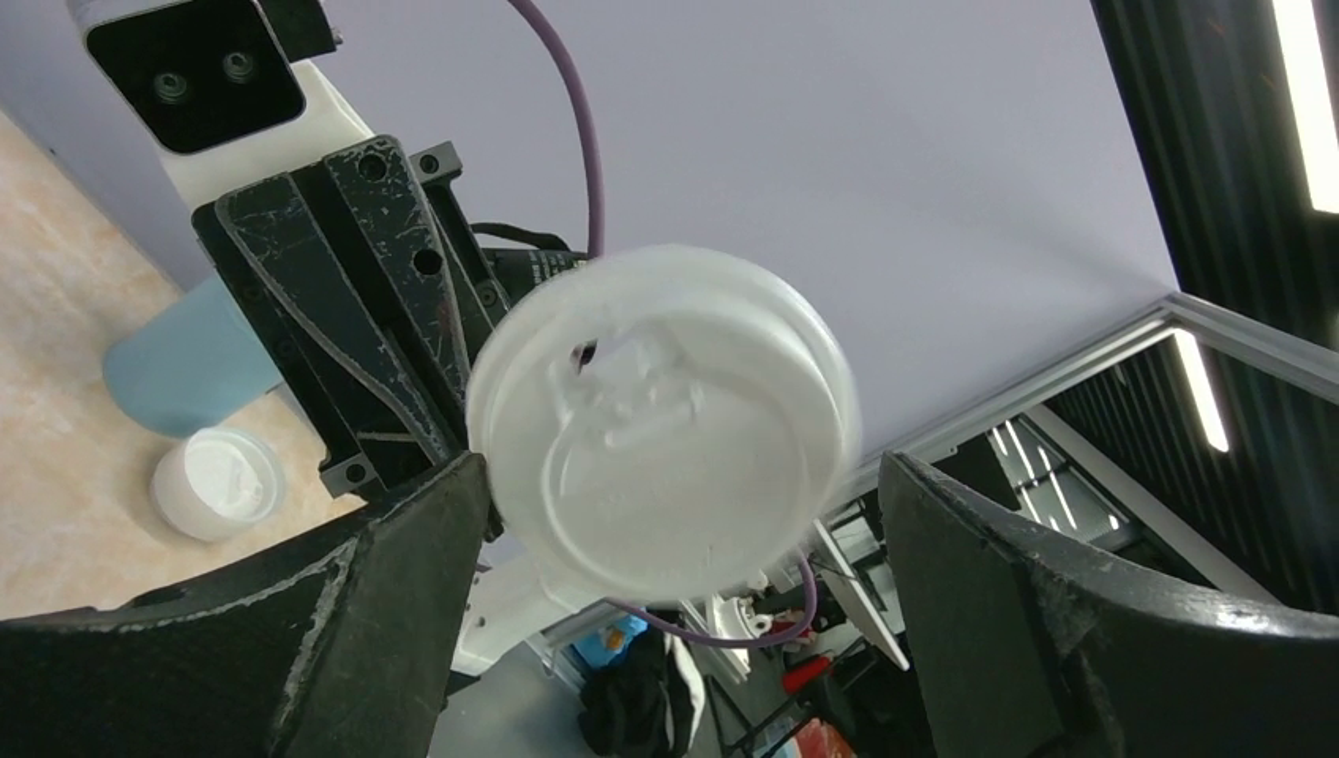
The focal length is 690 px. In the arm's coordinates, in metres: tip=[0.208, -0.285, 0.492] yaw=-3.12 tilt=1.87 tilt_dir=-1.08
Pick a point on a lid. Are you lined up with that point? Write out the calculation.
Lid: at (663, 442)
Spot straight below the gripper: (680, 467)
Gap right in the image ≈ -0.007 m
Gap up in the image ≈ 0.000 m
Image right, in the arm's axes = (cos(yaw), sin(yaw)) = (cos(-3.12), sin(-3.12)) = (-1.000, -0.022)
Image up, in the arm's axes = (-sin(yaw), cos(yaw)) = (0.022, -1.000)
Move = gap right · image right + gap up · image up = -0.007 · (-1.000, -0.022) + 0.000 · (0.022, -1.000) = (0.007, 0.000) m
Target = tip + move = (0.208, -0.285) + (0.007, 0.000) = (0.215, -0.285) m
Length of the move = √(0.007² + 0.000²) = 0.007 m
Lined up (within 0.02 m)? 0.007 < 0.02, so yes
